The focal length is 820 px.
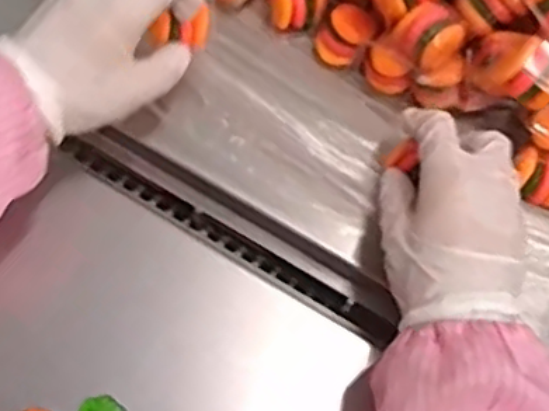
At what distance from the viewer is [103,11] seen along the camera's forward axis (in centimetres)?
40.4

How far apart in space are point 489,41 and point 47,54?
24.0 centimetres

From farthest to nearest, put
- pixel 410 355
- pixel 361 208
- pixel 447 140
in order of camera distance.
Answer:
1. pixel 361 208
2. pixel 447 140
3. pixel 410 355

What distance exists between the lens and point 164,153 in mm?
487

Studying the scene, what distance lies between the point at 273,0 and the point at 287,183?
115mm

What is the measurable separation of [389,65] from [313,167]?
7.5 cm

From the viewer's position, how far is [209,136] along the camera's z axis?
19.19 inches

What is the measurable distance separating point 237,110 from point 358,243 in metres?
0.106

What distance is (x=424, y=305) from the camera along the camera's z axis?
39.8 centimetres

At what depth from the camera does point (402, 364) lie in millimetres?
376

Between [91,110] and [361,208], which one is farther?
[361,208]

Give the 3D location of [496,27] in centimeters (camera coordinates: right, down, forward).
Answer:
(12.0, -9.7, 46.2)

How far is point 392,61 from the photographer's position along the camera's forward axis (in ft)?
1.610

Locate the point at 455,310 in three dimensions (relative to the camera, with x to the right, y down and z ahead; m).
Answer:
(0.085, 0.050, 0.393)

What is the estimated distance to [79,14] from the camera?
0.401m

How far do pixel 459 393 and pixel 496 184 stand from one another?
0.118m

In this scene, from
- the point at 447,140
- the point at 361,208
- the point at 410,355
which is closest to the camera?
the point at 410,355

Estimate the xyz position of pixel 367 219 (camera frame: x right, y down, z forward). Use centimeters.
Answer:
(5.2, 0.8, 47.3)

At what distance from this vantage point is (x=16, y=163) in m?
0.378

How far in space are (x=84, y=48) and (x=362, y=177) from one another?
0.566 ft

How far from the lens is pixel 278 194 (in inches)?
19.07
